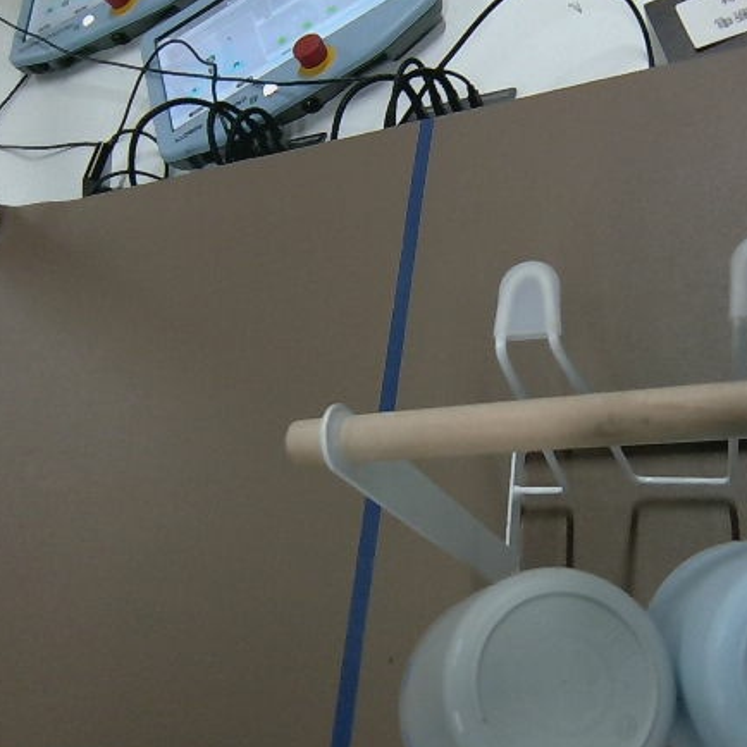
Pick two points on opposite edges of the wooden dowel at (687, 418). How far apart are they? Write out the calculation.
Physical size ≈ 1.3 cm
Edges: (685, 386), (689, 439)
Apparent size = √((689 - 685)² + (439 - 386)²) = 53 px
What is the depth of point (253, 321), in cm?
49.8
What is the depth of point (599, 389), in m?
0.394
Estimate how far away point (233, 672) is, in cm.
39.7
